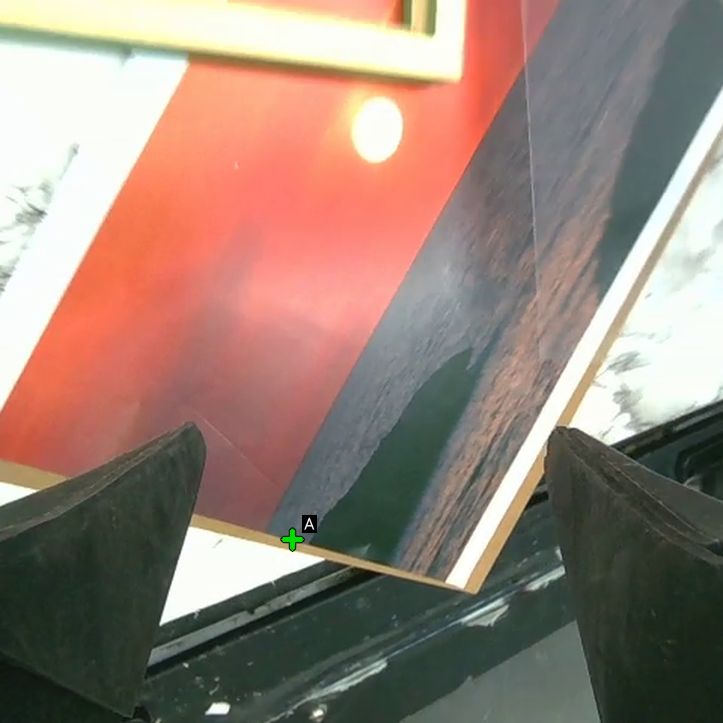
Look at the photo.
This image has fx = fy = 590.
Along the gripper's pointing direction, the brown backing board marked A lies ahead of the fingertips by 0.049 metres.
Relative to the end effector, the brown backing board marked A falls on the left.
